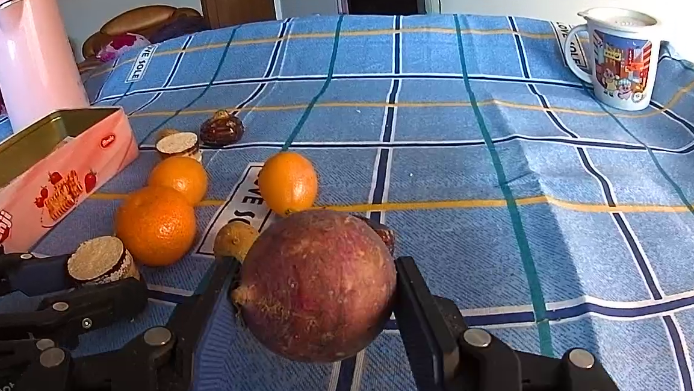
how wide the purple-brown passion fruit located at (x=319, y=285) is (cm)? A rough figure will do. Looks like 4 centimetres.
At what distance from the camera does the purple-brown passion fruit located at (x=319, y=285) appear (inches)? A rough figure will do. About 4 inches.
